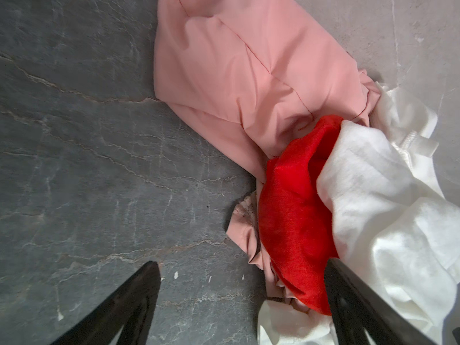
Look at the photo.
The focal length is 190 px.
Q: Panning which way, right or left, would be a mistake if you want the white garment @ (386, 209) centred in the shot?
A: left
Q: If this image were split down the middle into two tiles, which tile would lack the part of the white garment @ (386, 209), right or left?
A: left
